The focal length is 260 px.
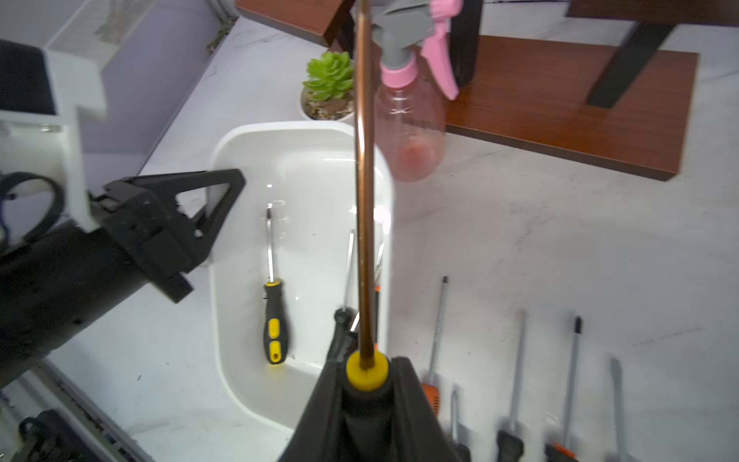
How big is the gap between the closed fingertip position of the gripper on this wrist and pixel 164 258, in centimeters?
16.0

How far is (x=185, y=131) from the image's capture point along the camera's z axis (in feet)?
1.623

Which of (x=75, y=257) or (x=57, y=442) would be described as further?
(x=57, y=442)

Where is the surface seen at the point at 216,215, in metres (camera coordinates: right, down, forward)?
(-0.127, -0.009, 0.222)

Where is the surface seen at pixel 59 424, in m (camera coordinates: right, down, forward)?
(-0.398, 0.240, 0.337)

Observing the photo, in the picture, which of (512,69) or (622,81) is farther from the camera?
(512,69)

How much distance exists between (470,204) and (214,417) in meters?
0.375

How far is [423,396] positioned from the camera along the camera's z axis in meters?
0.075

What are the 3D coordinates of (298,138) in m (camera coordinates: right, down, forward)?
(-0.056, -0.069, 0.216)

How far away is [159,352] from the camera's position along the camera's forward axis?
34.3cm

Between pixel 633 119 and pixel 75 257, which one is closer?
pixel 75 257

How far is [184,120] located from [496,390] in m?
0.641

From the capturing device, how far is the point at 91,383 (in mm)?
354

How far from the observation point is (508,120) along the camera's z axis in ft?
1.048

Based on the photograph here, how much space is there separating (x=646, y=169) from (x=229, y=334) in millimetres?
446

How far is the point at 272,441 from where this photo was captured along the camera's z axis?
10.68 inches

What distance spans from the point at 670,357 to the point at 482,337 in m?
0.148

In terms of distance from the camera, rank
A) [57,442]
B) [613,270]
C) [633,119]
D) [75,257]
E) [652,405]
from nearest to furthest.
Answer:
[75,257] → [652,405] → [613,270] → [633,119] → [57,442]

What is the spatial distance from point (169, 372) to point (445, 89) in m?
0.439

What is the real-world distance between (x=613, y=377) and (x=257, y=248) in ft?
1.136

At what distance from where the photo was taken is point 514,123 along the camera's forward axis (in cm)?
31.6

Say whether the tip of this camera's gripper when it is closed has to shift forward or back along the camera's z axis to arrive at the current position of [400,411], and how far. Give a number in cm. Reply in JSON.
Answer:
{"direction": "back", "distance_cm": 2.3}

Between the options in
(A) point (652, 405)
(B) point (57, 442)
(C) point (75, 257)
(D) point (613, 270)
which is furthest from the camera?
(B) point (57, 442)

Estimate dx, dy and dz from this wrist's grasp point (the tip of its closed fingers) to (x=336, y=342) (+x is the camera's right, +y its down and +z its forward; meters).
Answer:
(-0.029, 0.053, 0.155)

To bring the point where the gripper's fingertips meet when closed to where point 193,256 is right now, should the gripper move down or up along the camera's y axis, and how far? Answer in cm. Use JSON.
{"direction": "up", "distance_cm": 2.9}

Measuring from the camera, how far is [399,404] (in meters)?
0.075

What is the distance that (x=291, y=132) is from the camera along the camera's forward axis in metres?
0.205
